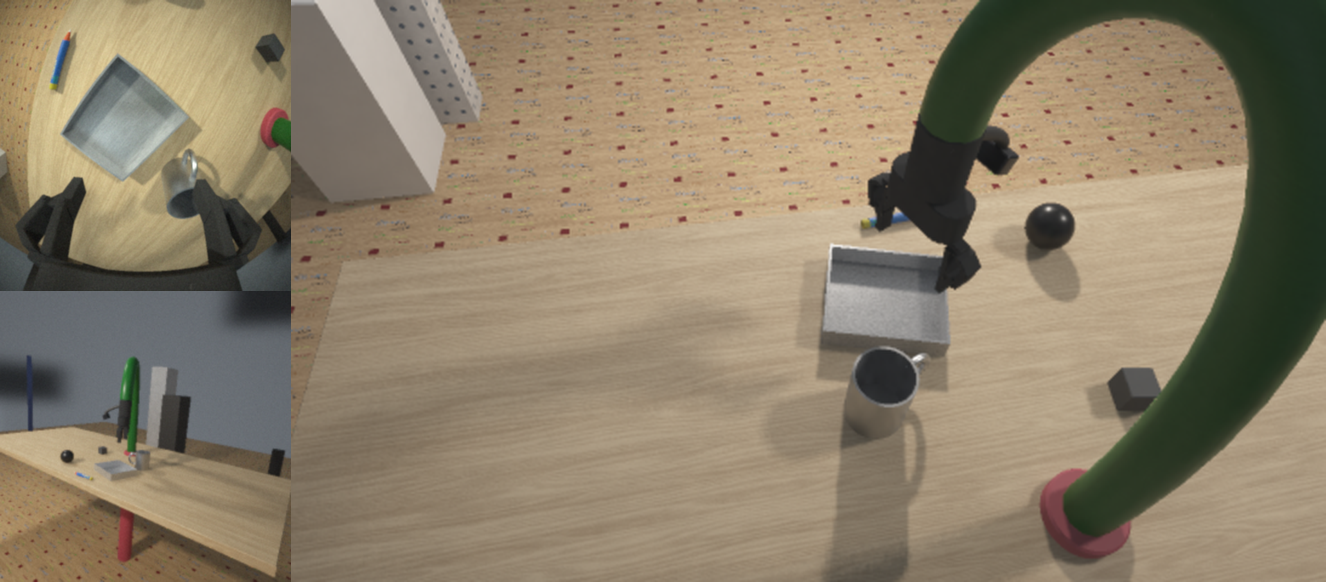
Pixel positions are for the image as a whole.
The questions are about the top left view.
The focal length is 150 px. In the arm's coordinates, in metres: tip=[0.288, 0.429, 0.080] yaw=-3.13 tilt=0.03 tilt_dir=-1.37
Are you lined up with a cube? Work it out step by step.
Cube: at (270, 48)
Going straight down, the gripper lands at: (141, 130)
Offset right in the image ≈ 0.220 m
Offset up in the image ≈ 0.174 m
Image right, in the arm's axes = (cos(yaw), sin(yaw)) = (cos(-3.13), sin(-3.13)) = (-1.000, -0.012)
Image up, in the arm's axes = (-sin(yaw), cos(yaw)) = (0.012, -1.000)
Move = offset right · image right + offset up · image up = 0.220 · (-1.000, -0.012) + 0.174 · (0.012, -1.000) = (-0.218, -0.177) m
Goal = tip + move = (0.288, 0.429) + (-0.218, -0.177) = (0.070, 0.252) m
Distance to move = √((-0.218)² + (-0.177)²) = 0.281 m
Lined up (within 0.02 m)? 0.281 ≥ 0.02, so no
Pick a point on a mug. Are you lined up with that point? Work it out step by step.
Mug: at (180, 182)
Going straight down, the gripper lands at: (141, 130)
Offset right in the image ≈ 0.059 m
Offset up in the image ≈ -0.057 m
Image right, in the arm's axes = (cos(yaw), sin(yaw)) = (cos(-3.13), sin(-3.13)) = (-1.000, -0.012)
Image up, in the arm's axes = (-sin(yaw), cos(yaw)) = (0.012, -1.000)
Move = offset right · image right + offset up · image up = 0.059 · (-1.000, -0.012) + (-0.057) · (0.012, -1.000) = (-0.060, 0.056) m
Goal = tip + move = (0.288, 0.429) + (-0.060, 0.056) = (0.228, 0.485) m
Distance to move = √((-0.060)² + 0.056²) = 0.082 m
Lined up (within 0.02 m)? 0.082 ≥ 0.02, so no
